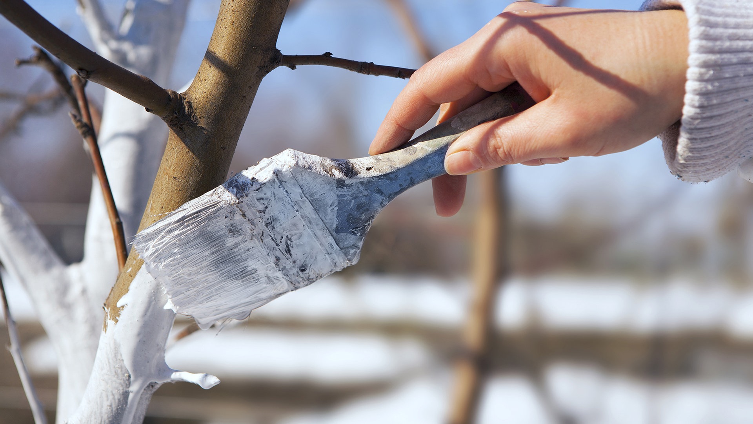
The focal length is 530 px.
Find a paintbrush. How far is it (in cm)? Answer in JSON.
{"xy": [291, 219], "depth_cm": 22.5}
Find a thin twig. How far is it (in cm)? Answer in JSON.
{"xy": [99, 168], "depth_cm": 30.8}
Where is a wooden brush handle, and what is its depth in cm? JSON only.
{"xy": [438, 143], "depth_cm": 24.6}
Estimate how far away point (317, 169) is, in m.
0.23
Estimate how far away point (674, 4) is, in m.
0.23
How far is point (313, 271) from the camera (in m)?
0.23
